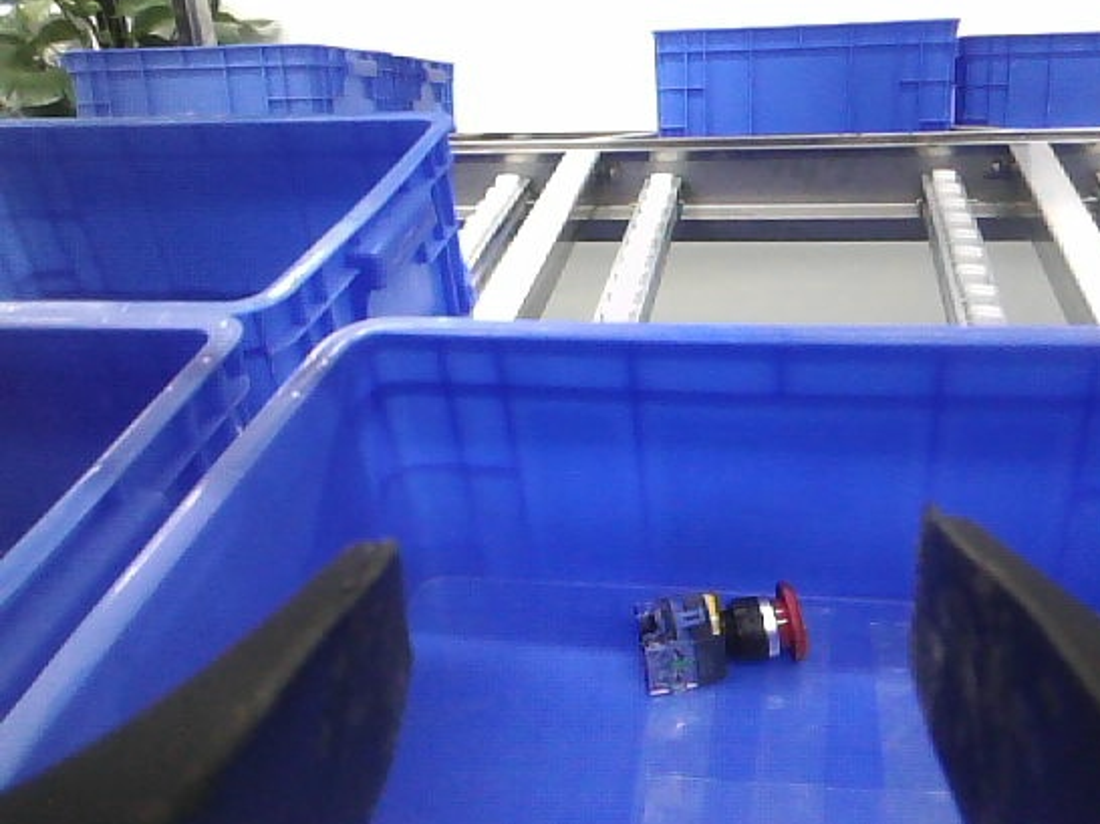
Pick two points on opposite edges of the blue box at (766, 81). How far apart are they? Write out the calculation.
Physical size ≈ 42.6 cm
Opposite edges: (657, 86), (951, 75)
Apparent size = sqrt((951 - 657)^2 + (86 - 75)^2) = 294 px
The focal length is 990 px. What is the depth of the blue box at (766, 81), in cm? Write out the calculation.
Depth = focal length * physical size / apparent size = 990 * 42.6 / 294 = 143.4 cm
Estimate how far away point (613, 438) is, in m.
0.488
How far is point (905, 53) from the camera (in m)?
1.433
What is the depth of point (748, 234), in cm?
113.4
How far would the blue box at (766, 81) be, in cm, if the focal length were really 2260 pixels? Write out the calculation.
Depth = focal length * physical size / apparent size = 2260 * 42.6 / 294 = 327.5 cm
